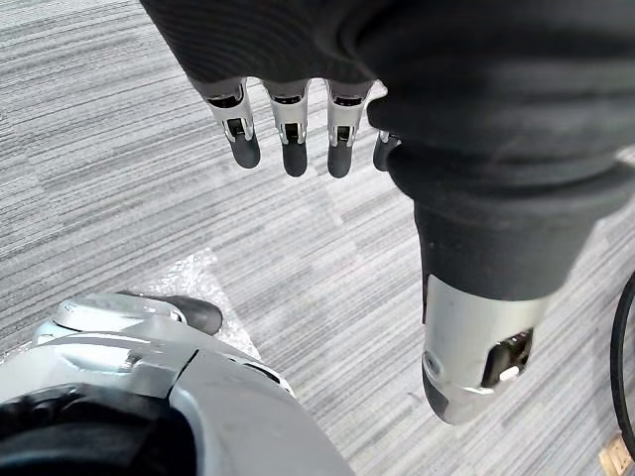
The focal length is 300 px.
Figure out the depth difference between pixel 559,378 and the closer pixel 25,455
Round it. Answer: ~68 cm.
how far is it pixel 179,252 to pixel 302,109
Round it. Answer: ~45 cm.
What's the distance to pixel 179,252 from the camera position? Round it. Answer: ~52 cm.
Along the viewing direction, how far away is pixel 609,271? Round it. Answer: ~83 cm.
checking depth order, pixel 600,318 or pixel 334,220 nearer the camera? Answer: Pixel 334,220.
